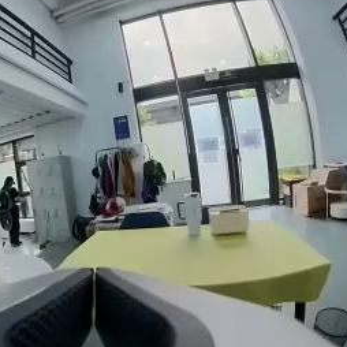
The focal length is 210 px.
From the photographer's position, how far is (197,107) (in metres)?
4.30

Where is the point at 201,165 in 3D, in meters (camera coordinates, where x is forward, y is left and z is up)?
(4.358, -0.568, 0.151)

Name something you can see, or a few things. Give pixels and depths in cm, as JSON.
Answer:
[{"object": "table", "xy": [211, 251], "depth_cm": 102.0}]

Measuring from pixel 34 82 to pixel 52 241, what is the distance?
10.467 ft

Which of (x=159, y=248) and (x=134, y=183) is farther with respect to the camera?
(x=134, y=183)

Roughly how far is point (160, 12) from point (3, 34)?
11.431ft

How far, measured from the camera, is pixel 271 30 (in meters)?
4.21

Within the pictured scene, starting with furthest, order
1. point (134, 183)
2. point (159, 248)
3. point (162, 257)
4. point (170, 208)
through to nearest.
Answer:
point (134, 183) > point (170, 208) > point (159, 248) > point (162, 257)

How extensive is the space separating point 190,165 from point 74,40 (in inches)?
152.78

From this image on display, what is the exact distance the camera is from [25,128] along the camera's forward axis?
3912mm

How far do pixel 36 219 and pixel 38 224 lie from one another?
0.447 ft

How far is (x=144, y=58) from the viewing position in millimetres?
4208

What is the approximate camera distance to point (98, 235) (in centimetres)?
132.6

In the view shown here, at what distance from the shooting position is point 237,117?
14.176 ft

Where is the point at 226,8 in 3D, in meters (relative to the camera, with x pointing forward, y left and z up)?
(4.179, -1.449, 3.644)

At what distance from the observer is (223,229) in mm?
1189

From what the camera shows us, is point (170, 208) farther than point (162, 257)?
Yes

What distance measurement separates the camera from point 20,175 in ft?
14.12
